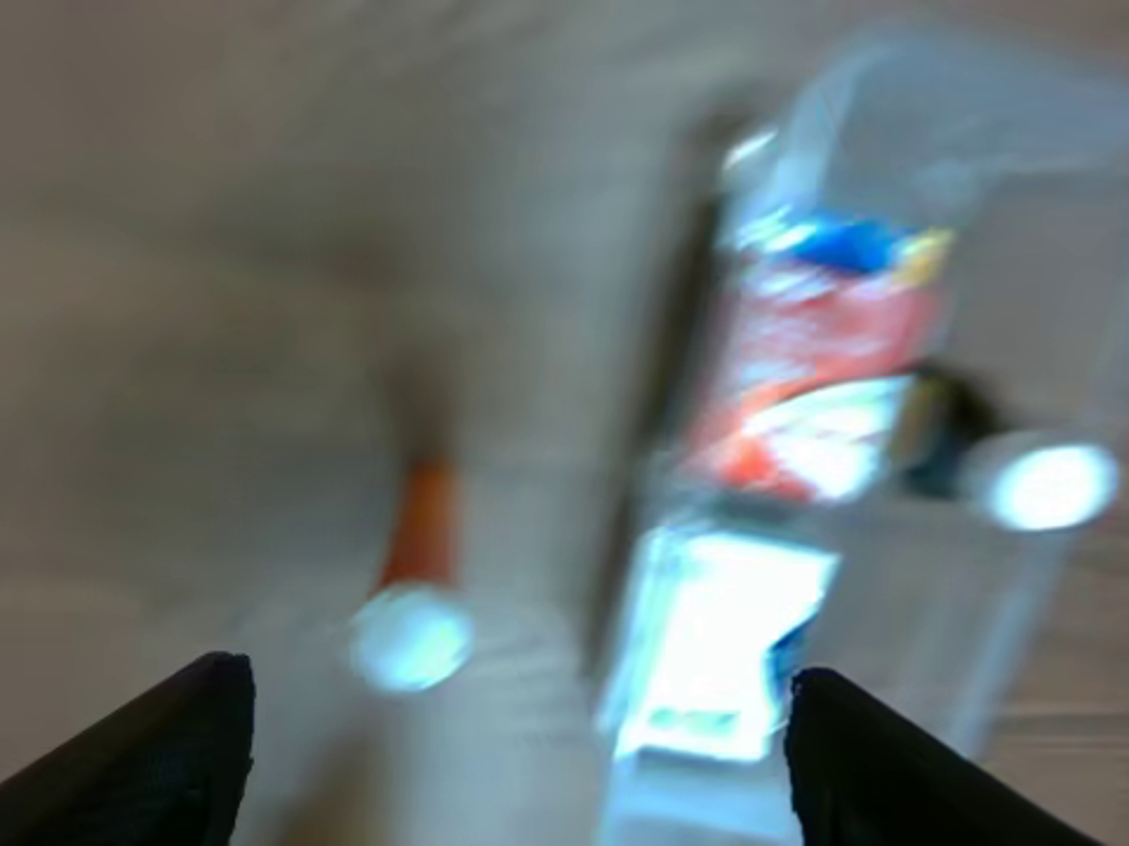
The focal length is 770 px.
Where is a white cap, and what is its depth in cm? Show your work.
Location: (412, 623)
Edges: (353, 638), (471, 638)
Span in the image = 471 - 353 = 118 px
True span ≈ 3.4 cm
Depth = focal length × true span / span in the image = 770 × 3.4 / 118 = 22.2 cm
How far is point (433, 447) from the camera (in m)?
0.35
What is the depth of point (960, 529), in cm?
37.6
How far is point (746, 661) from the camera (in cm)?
34.1
